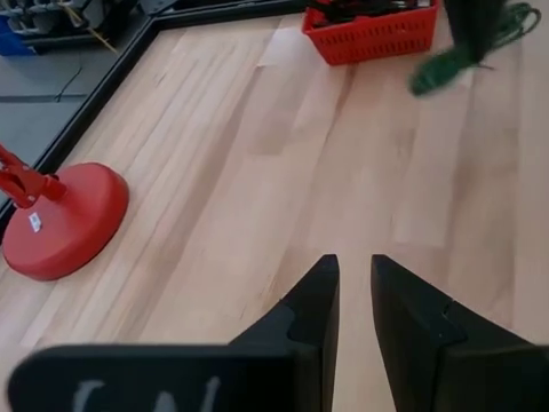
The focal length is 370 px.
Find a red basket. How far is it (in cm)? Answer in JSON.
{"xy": [372, 38], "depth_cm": 41.5}
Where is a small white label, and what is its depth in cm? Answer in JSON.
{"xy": [34, 218], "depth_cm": 42.6}
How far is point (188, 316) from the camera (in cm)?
33.1
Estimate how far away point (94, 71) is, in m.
2.645
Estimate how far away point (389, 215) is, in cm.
32.7
